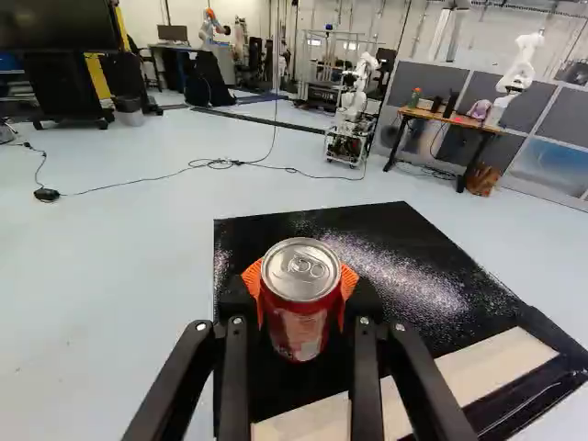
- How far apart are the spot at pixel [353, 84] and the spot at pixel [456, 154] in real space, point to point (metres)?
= 1.71
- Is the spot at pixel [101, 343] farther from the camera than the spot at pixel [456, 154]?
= No.
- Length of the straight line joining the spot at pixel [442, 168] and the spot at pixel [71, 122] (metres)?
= 5.54
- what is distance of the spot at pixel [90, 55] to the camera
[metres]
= 3.17
